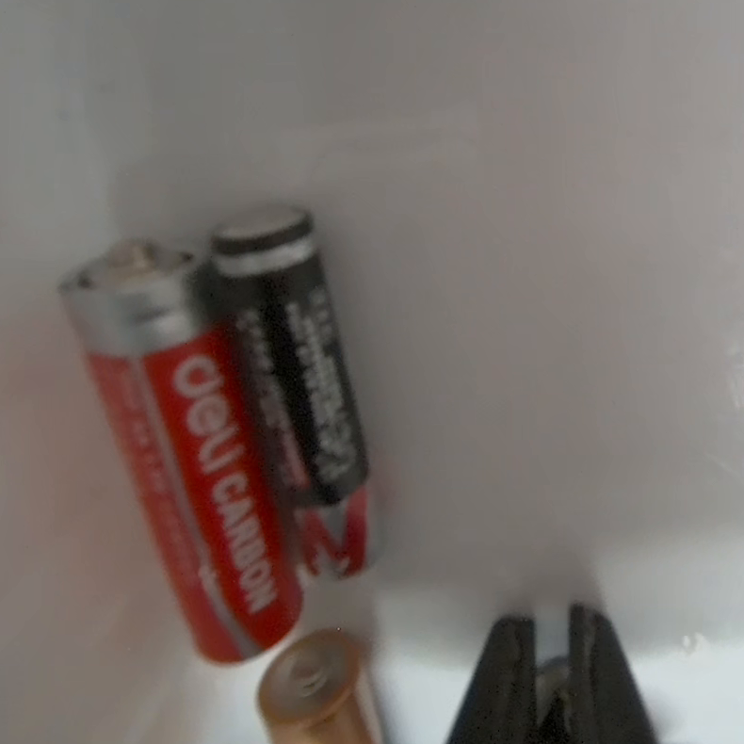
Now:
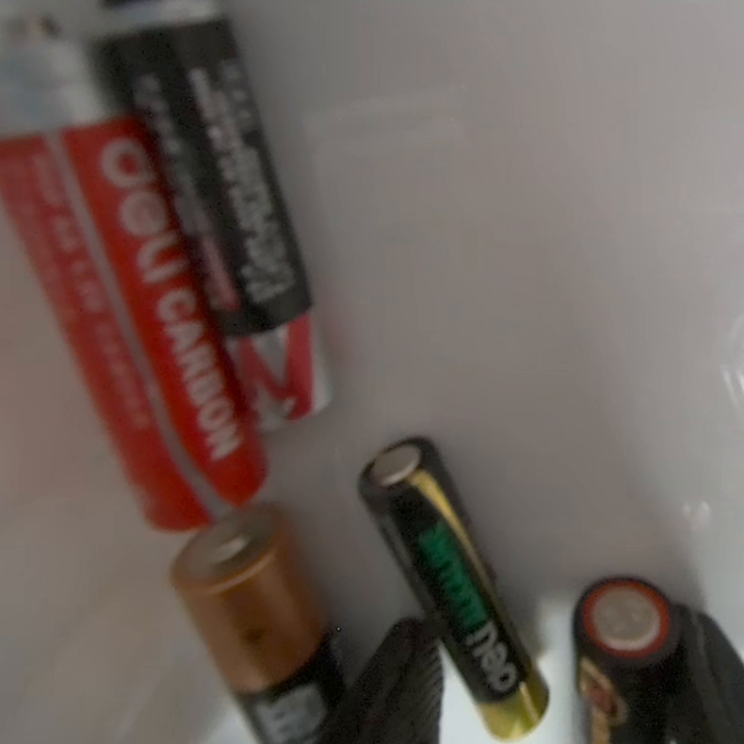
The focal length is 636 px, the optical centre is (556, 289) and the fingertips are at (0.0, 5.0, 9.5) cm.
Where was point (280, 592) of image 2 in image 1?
[353, 721]
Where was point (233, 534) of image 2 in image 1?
[308, 671]
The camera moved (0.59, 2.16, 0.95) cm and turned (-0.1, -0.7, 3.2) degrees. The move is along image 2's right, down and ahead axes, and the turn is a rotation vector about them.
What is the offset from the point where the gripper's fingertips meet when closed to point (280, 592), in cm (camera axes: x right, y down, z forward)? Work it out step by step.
In image 1: (353, 721)
Lens distortion: small, but non-square pixels can throw off triangulation
Depth by eye ≈ 8.0 cm
Right of the camera ≈ -3.5 cm
Down from the camera ≈ 3.6 cm
From the fingertips = (right, down, depth) - fingertips = (-3.5, 3.6, 8.0) - (0.0, 5.0, 9.5) = (-3.5, -1.4, -1.5) cm
Between the fingers? no
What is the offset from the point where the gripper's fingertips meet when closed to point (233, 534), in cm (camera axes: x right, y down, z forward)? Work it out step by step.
In image 1: (308, 671)
Lens distortion: small, but non-square pixels can throw off triangulation
Depth by eye ≈ 8.0 cm
Right of the camera ≈ -4.0 cm
Down from the camera ≈ 2.9 cm
From the fingertips = (right, down, depth) - fingertips = (-4.0, 2.9, 8.0) - (0.0, 5.0, 9.5) = (-4.0, -2.1, -1.5) cm
Between the fingers? no
